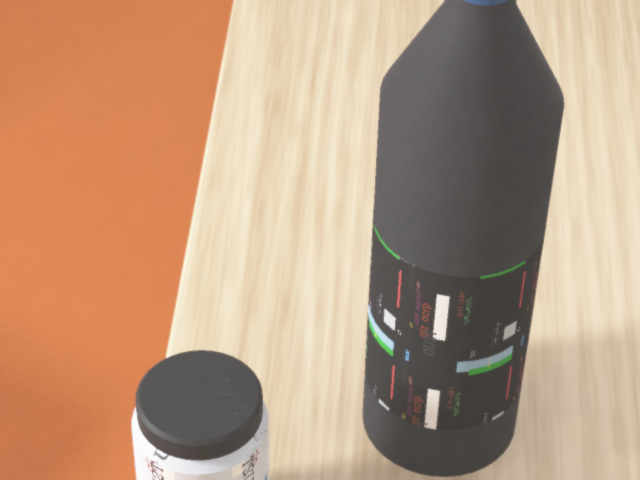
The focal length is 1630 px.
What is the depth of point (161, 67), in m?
2.52
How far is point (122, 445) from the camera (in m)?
1.97
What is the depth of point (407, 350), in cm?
84.4
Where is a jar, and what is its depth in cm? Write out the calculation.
Pixel: (200, 420)
Endpoints: (133, 415), (267, 415)
Size in pixels = 267 − 133 = 134 px
Actual size ≈ 6.7 cm
Depth = focal length × actual size ÷ size in pixels = 1630 × 6.7 ÷ 134 = 81.5 cm
